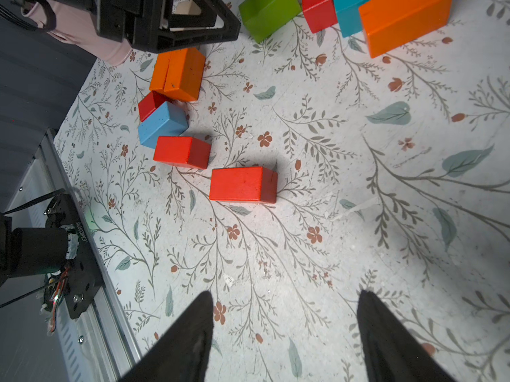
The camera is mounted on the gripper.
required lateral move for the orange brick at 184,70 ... Left.
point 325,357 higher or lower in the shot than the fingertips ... Lower.
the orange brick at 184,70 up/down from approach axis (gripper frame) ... Up by 7.1 centimetres.
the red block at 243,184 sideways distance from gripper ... Left by 4.2 centimetres.
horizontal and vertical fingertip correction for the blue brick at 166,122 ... Left by 14.9 centimetres, up by 1.8 centimetres.
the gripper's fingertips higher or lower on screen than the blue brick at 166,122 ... Lower.
